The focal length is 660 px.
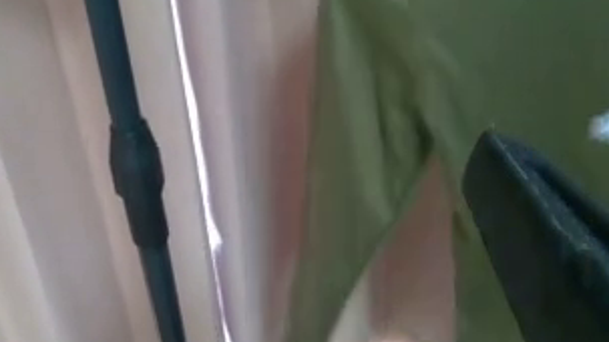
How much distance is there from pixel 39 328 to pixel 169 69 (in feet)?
1.338

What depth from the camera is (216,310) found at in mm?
933

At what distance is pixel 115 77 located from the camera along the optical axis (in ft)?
1.909

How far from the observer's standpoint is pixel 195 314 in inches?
36.42

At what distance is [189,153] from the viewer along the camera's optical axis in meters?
0.778

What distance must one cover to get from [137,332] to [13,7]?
1.587 feet

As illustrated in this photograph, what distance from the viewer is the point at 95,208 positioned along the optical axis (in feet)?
2.501

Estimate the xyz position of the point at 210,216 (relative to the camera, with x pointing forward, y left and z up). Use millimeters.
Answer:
(842, 126, -59)

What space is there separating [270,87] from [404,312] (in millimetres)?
485

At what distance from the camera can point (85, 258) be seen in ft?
2.607

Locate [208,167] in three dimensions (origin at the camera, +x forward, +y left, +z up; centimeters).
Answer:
(79.7, 12.2, 0.4)

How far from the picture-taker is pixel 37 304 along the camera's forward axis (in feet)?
2.662

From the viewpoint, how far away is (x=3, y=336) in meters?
0.840

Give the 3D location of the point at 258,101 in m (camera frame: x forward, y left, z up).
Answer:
(0.771, 0.058, 0.081)

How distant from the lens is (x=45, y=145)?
2.290ft
